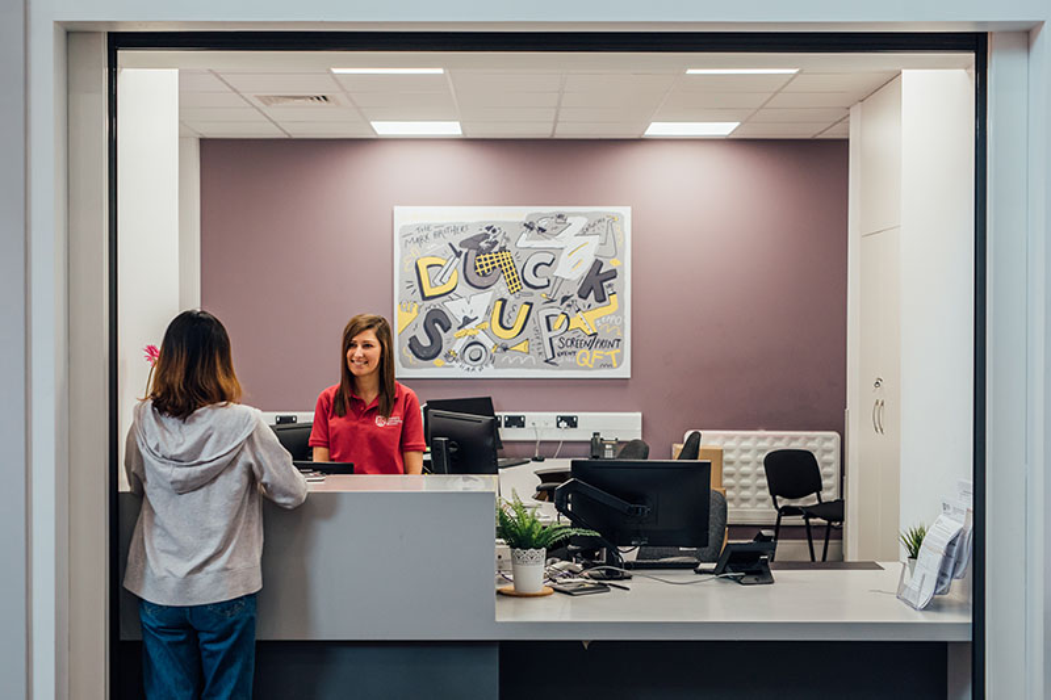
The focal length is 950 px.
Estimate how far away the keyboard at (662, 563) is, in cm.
339.6
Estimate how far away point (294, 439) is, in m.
4.332
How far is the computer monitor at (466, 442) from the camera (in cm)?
414.5
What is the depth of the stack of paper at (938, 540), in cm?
281.8
